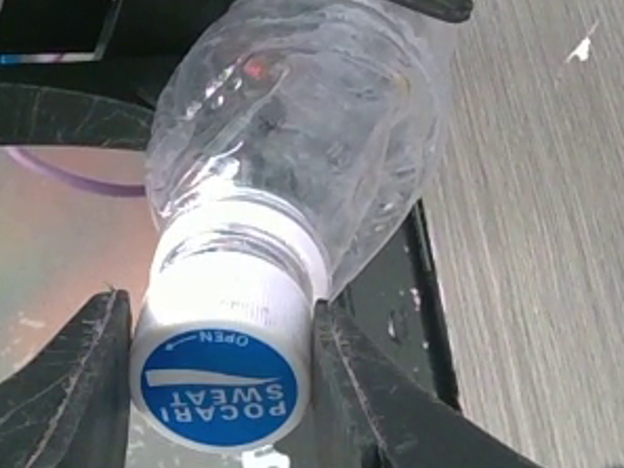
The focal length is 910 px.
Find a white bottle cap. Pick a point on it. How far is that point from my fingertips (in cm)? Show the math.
Where the fingertips would meet: at (221, 315), depth ≈ 14.9 cm
White bottle cap: at (219, 351), depth ≈ 13.5 cm
Forward = object depth - fingertip depth = 13.5 - 14.9 = -1.4 cm
Right of the fingertips ≈ 0.0 cm
Down from the fingertips ≈ 0.4 cm
Total distance = √(forward² + right² + down²) = √((-1.4)² + 0.0² + 0.4²) = 1.5 cm
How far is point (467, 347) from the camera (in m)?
0.45
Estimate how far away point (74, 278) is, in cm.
64.8
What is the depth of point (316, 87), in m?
0.21
